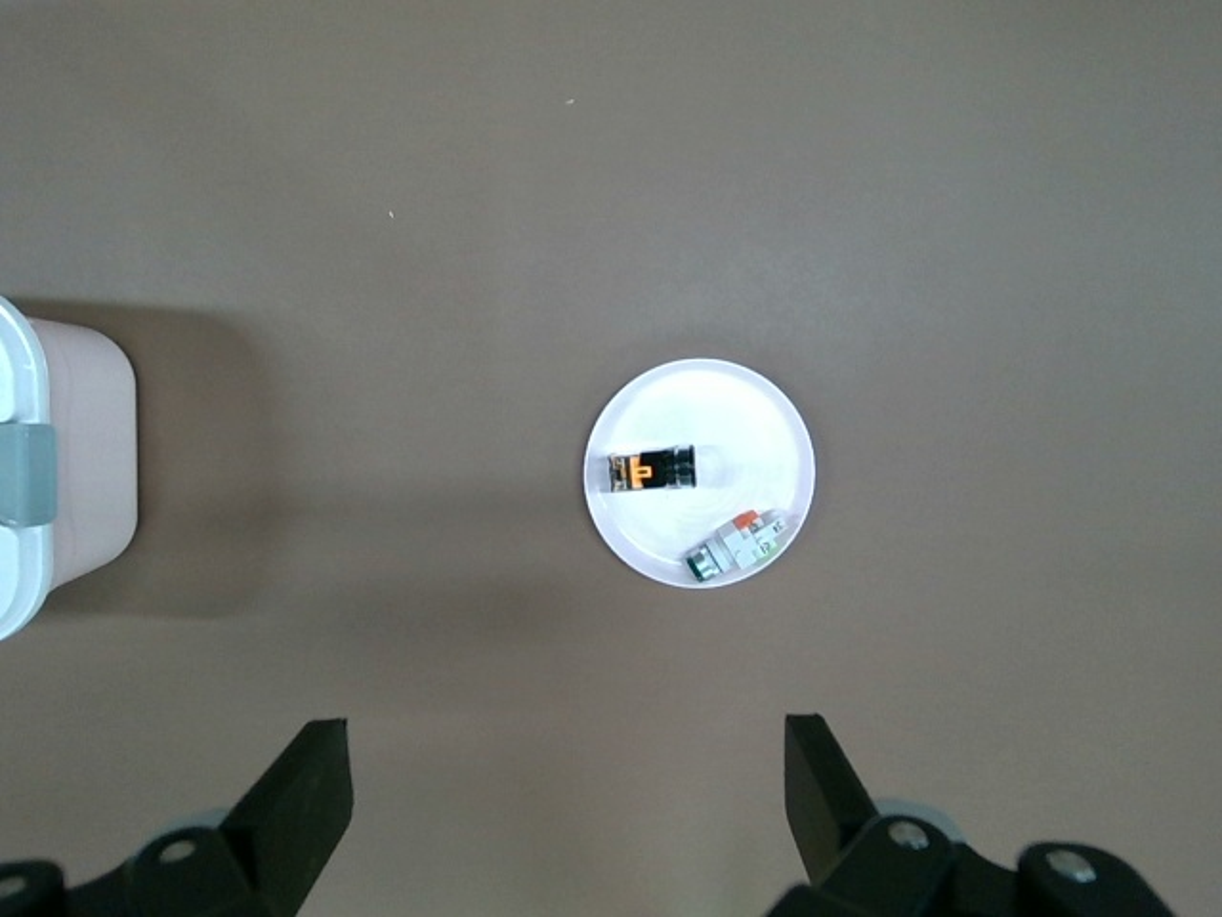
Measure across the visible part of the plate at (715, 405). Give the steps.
True size ≈ 18.3 cm
Edge pixels: (585, 473), (814, 473)
Apparent size = 814 - 585 = 229 px
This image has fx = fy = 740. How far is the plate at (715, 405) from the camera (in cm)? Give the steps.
Distance from the camera = focal length × true size / apparent size = 740 × 18.3 / 229 = 59.1 cm
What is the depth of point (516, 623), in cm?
62.1
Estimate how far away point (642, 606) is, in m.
0.62
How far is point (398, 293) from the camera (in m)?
0.59
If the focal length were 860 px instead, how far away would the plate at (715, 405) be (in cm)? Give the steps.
Distance from the camera = focal length × true size / apparent size = 860 × 18.3 / 229 = 68.7 cm
